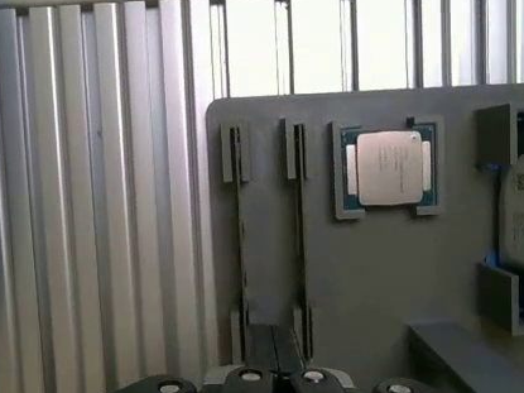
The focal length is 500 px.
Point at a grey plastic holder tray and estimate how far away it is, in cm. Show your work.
Pixel: (345, 279)
Opposite edges: (214, 242), (494, 234)
Apparent size = sqrt((494 - 214)^2 + (242 - 234)^2) = 280 px
Actual size: about 17.2 cm
Depth = focal length * actual size / apparent size = 500 * 17.2 / 280 = 30.7 cm
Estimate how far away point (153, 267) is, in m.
0.315
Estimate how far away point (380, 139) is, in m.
0.286
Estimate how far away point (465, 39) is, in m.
0.304
